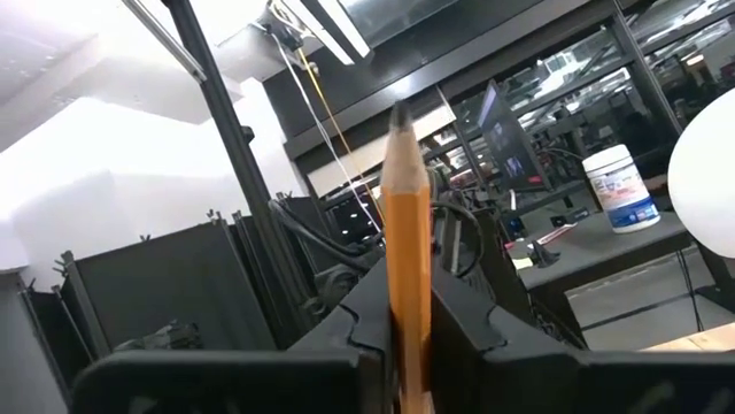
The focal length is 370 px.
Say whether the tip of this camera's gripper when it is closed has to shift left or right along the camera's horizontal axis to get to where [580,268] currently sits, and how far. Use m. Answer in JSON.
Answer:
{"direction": "right", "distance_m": 0.510}

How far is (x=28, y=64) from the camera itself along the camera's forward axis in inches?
103.16

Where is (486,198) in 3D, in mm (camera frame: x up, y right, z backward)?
(15, 172, -569)

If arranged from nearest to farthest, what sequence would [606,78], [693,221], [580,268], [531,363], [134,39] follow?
[531,363] < [693,221] < [580,268] < [134,39] < [606,78]

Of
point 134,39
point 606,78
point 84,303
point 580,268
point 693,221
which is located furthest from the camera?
point 606,78

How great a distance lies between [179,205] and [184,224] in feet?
0.600

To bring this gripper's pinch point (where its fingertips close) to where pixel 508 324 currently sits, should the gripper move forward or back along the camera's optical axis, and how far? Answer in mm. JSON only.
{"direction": "back", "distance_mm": 43}

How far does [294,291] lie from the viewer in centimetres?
72.7

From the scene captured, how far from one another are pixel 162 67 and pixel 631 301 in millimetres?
4125

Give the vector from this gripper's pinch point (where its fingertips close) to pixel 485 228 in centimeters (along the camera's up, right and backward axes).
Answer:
(-1.1, 15.6, -44.6)

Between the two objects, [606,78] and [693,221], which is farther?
[606,78]

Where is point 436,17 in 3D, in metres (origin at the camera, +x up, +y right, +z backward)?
(1.842, 0.618, -3.600)

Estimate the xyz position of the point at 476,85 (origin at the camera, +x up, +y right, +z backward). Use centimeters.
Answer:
(118.5, 99.6, -360.8)

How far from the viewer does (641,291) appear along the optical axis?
279.9 cm

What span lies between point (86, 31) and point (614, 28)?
438.3cm

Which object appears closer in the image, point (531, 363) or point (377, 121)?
point (531, 363)

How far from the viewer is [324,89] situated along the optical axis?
3.794 metres

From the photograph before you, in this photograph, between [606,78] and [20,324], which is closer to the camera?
[20,324]

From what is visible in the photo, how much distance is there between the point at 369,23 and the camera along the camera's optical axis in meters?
3.609

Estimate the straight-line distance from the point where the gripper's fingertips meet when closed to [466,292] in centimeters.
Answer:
3.0

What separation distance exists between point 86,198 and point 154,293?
3.388 ft

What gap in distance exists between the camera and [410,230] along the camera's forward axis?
0.063 meters

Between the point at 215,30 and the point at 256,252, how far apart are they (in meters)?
1.893

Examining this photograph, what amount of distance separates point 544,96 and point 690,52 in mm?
1290

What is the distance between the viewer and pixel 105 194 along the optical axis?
9.444 feet

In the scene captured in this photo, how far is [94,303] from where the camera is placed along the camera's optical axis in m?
2.329

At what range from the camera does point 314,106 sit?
12.497 ft
